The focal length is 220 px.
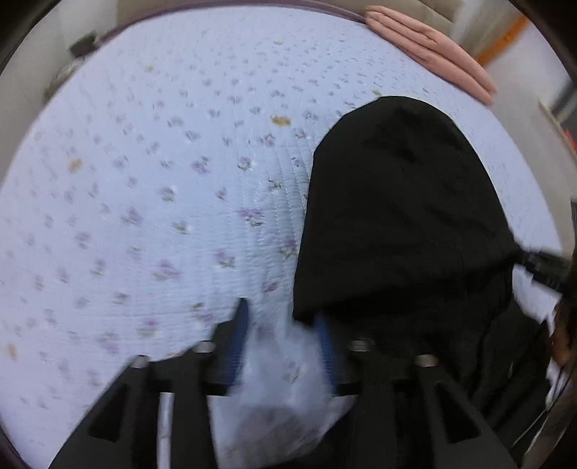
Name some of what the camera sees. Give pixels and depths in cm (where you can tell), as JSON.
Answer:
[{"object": "folded pink blanket", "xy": [433, 47]}, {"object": "black hooded garment", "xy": [400, 217], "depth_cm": 10.6}, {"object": "bed", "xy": [152, 173], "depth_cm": 14.9}]

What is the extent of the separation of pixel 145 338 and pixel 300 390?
0.323 feet

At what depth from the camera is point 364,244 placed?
108 millimetres

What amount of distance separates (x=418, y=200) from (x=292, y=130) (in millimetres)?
130

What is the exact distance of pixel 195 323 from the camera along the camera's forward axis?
11.7 centimetres

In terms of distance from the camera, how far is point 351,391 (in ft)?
0.203

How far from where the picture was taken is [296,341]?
4.81 inches

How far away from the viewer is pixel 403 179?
0.108 metres

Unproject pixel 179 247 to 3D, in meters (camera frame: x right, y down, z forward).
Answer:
(-0.067, 0.001, 0.132)

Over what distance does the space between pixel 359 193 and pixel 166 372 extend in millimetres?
125

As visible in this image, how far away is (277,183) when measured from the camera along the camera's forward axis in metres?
0.159

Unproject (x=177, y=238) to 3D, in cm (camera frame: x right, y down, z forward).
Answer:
(-6.9, -0.4, 13.4)

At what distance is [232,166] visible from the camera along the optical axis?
0.160 m

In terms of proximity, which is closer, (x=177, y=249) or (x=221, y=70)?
(x=177, y=249)

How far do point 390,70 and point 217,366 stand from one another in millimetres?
551

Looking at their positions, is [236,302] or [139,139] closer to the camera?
[236,302]

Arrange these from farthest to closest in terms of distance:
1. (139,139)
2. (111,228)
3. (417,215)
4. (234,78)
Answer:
1. (234,78)
2. (139,139)
3. (111,228)
4. (417,215)

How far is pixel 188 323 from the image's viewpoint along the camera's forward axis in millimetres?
116
